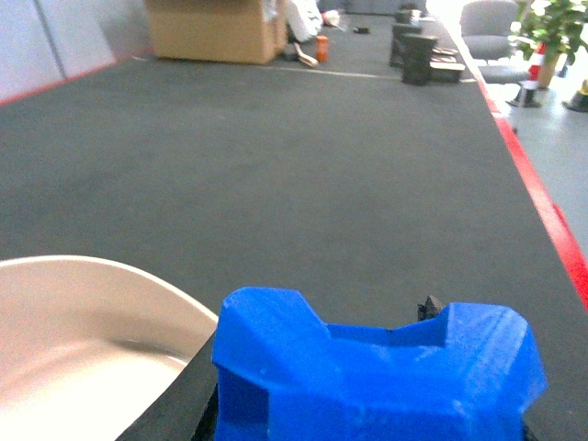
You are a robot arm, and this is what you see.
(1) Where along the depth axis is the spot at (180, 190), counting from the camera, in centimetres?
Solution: Approximately 62.0 centimetres.
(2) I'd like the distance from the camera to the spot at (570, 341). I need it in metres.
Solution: The camera is 0.379 metres from the spot at (570, 341).
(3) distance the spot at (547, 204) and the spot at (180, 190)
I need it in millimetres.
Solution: About 609 millimetres apart.
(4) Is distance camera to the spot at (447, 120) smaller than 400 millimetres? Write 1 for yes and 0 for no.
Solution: 0
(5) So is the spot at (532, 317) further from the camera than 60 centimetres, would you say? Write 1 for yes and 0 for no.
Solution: 0
